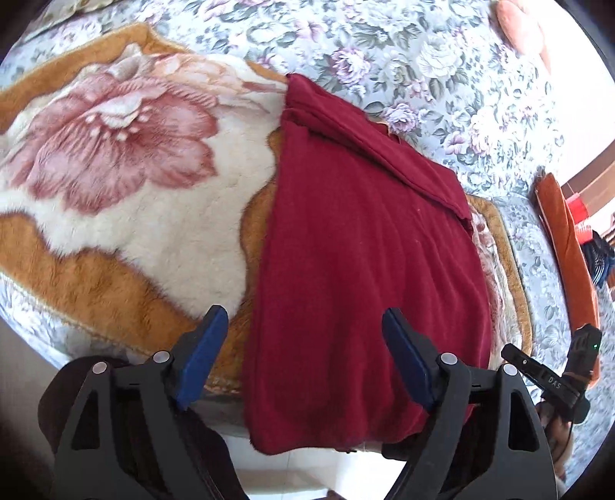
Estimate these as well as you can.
> Compute the depth of the surface at (437, 326) in camera coordinates. A rough figure will do. Spell it out.
Twenty-one centimetres.
> Is the dark red garment @ (365, 250) more than 11 centimetres from where the picture was taken? Write 1 for yes and 0 for no.
1
> Is the separation between the plush flower-patterned blanket @ (115, 162) and the camera under 6 centimetres? Write 1 for yes and 0 for no.
0
